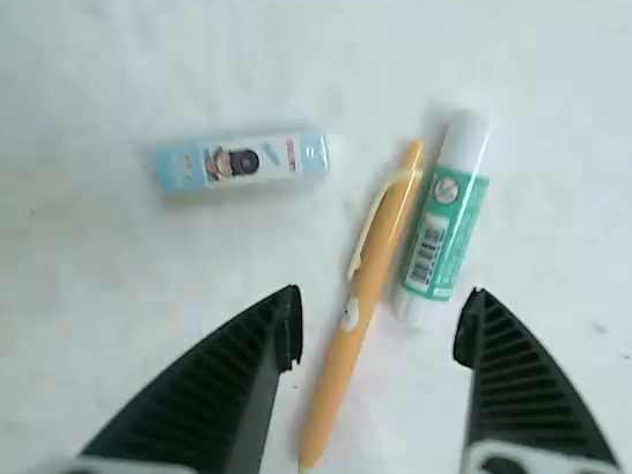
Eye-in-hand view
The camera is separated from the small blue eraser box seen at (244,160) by 21 cm.
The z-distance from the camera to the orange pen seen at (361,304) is 21 cm.
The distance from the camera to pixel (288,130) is 21 cm.
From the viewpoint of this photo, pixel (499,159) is 20 cm away.
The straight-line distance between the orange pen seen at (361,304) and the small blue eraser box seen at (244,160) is 7 cm.
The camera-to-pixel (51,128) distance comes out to 21 cm.
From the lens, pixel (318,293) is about 21 cm away.
